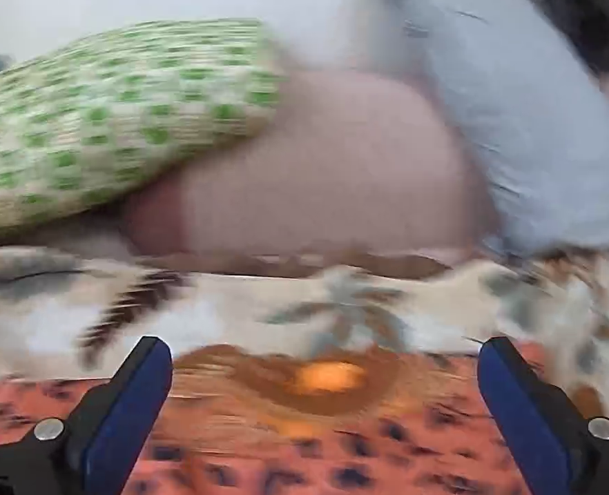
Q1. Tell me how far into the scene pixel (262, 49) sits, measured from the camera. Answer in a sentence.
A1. That's 20.2 in.

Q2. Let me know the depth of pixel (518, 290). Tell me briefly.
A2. Depth: 17.8 in.

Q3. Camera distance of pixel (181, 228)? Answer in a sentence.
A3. That's 22.7 in.

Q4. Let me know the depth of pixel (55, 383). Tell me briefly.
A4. Estimated at 11.5 in.

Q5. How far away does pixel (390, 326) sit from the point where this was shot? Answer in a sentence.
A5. It's about 16.7 in away.

